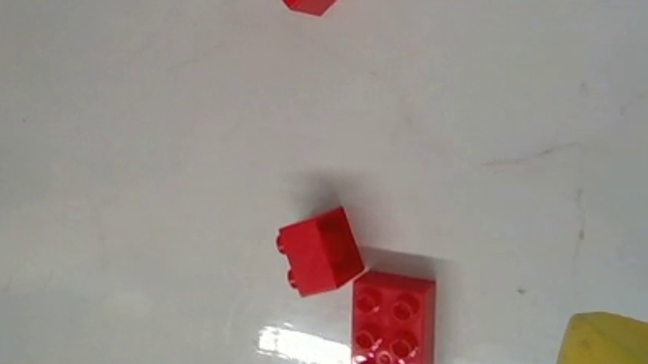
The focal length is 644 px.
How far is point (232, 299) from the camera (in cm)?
33.5
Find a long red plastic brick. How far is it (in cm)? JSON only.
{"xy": [392, 351], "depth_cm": 26.8}
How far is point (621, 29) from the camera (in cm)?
23.9
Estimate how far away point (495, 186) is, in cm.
26.5
